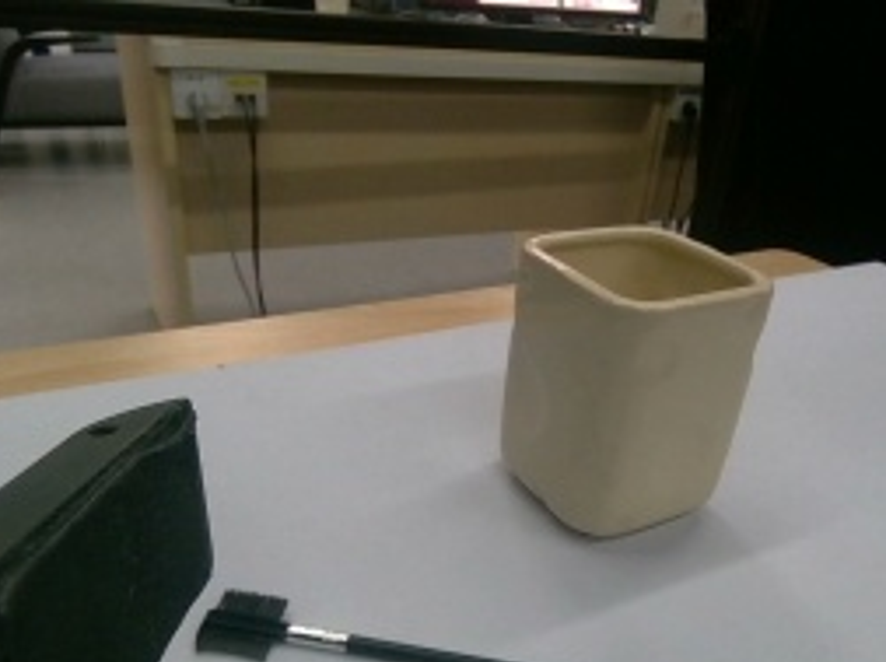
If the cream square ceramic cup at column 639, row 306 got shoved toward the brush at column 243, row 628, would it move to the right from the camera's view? no
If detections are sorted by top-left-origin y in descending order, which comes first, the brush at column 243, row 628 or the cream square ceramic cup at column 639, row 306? the brush
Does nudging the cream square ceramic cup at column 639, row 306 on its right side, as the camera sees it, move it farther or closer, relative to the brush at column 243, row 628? closer
